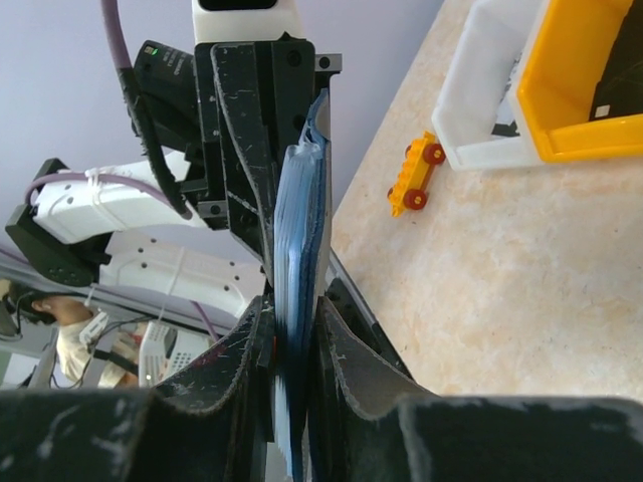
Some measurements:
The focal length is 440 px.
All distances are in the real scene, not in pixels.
**How far is it from the spot at 485,214 over to the spot at 391,351?**
around 19.4 cm

**What is the depth value of the spot at 639,49?**
around 35.7 cm

**Can you tell me which is farther away, the spot at 162,456 or the spot at 391,351?**
the spot at 391,351

**Depth to the spot at 408,387, please.**
around 7.6 cm

**distance from camera to the spot at 194,402?**
around 6.2 cm

**How far into the scene is the spot at 485,214, counting from the camera?**
around 46.6 cm

